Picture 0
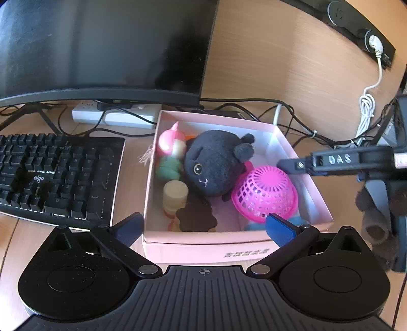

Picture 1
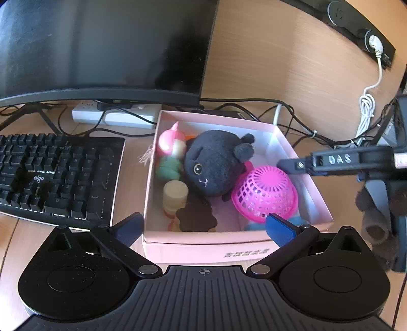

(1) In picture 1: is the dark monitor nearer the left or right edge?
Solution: left
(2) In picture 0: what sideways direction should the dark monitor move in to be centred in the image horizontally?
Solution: right
